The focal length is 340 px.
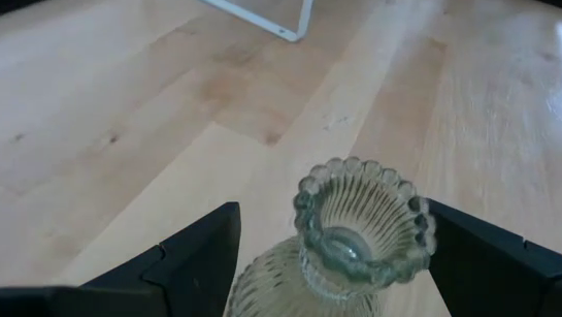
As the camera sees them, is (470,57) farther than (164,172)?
Yes

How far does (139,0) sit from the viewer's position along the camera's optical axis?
0.325 meters

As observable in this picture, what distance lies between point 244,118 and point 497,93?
25.0 centimetres

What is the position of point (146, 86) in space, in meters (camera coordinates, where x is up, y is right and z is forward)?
(0.052, -0.096, 0.243)

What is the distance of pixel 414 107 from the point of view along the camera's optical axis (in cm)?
27.5

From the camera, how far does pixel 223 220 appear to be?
0.090 metres

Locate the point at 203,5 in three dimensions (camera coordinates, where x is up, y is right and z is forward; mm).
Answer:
(154, -78, 337)

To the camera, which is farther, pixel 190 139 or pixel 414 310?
pixel 190 139

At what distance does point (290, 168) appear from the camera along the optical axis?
0.212m

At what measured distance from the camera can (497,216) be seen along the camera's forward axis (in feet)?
0.690

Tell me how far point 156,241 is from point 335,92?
17.7cm

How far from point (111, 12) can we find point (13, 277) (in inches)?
9.46

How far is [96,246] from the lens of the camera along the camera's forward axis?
0.534 ft

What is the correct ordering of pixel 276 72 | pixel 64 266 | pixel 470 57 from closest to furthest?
pixel 64 266 → pixel 276 72 → pixel 470 57

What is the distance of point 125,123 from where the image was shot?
21.6 cm

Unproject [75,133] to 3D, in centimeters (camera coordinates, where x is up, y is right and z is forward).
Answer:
(1.5, -12.4, 20.6)

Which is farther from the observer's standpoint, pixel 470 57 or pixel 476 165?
pixel 470 57

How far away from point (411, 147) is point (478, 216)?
64mm

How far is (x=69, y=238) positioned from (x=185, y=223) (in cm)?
5.3

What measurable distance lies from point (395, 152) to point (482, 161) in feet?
0.227

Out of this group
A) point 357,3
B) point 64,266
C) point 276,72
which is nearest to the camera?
point 64,266

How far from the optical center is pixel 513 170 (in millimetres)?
241

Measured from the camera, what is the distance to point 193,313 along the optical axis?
72mm
